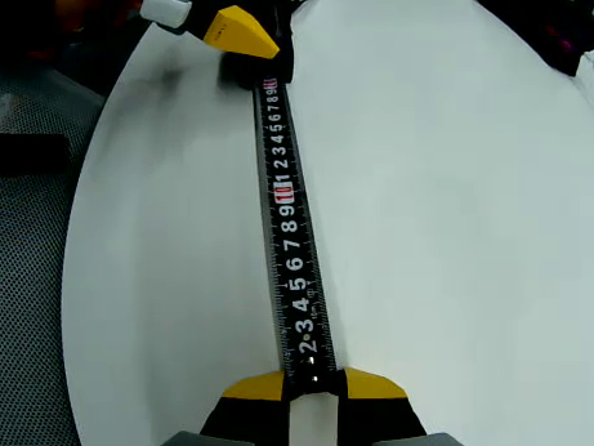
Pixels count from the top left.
[INFO] the black tape measure at pixel (302, 320) width (mm): 23
